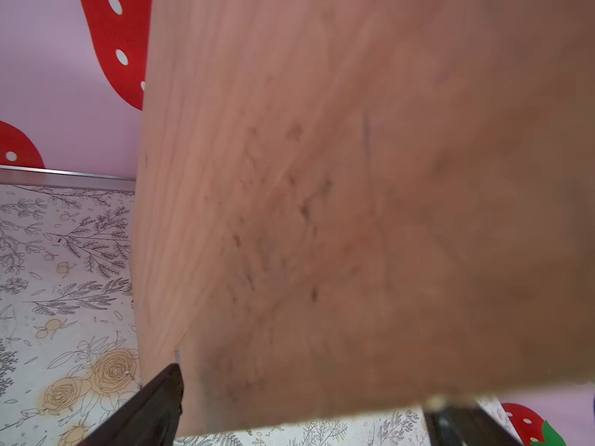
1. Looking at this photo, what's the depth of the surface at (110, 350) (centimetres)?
Roughly 27.7 cm
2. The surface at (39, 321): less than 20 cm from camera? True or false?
False
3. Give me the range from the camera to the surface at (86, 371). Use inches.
Roughly 10.2 in
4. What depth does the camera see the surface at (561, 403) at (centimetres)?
Roughly 53.2 cm
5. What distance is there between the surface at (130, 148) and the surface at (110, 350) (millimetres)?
Roughly 262 mm
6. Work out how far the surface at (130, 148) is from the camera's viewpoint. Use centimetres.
Roughly 38.2 cm
